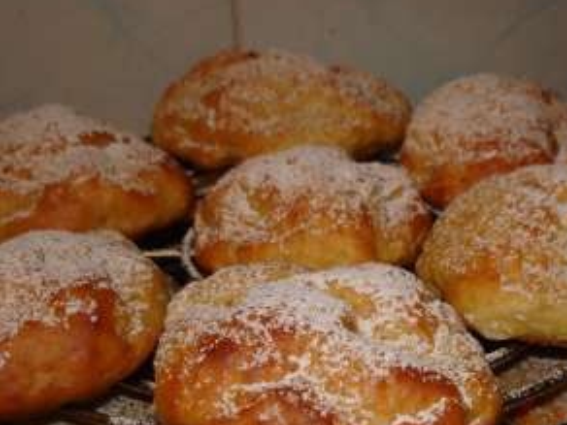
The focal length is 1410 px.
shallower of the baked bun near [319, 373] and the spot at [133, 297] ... baked bun near [319, 373]
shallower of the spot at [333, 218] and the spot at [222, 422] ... spot at [222, 422]
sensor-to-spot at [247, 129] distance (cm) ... 54
